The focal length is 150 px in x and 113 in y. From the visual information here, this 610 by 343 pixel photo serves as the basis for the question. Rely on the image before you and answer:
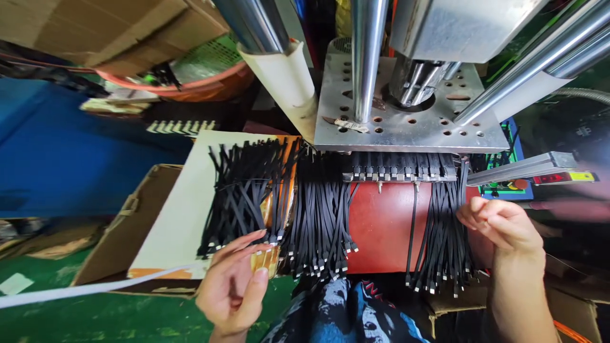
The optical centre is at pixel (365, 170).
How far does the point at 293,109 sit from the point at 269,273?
0.39 meters

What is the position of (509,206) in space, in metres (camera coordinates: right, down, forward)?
(0.202, 0.067, 0.209)

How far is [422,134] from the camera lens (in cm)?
21.2

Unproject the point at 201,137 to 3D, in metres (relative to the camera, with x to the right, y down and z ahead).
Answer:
(-0.403, -0.109, 0.366)

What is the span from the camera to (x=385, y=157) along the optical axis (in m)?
0.27

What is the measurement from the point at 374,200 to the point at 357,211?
0.164ft

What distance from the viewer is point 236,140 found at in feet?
1.21

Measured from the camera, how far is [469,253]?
0.31 meters

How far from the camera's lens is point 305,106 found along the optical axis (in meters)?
0.24

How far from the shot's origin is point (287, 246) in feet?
0.91

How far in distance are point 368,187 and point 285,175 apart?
0.19 m

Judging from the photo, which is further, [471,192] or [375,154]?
[471,192]

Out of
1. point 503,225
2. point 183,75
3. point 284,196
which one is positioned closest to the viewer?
point 503,225

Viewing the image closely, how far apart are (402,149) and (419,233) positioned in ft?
0.84

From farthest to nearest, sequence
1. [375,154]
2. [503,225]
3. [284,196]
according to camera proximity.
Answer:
1. [284,196]
2. [375,154]
3. [503,225]

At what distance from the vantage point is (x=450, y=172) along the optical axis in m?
0.27

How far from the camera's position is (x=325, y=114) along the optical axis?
21.3cm

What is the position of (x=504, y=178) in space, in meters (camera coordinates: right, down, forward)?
(0.256, 0.018, 0.275)

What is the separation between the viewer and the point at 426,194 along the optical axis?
0.36 m

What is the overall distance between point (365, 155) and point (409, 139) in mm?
92

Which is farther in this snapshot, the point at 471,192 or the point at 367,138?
the point at 471,192

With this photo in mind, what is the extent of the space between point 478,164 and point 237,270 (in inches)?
24.12
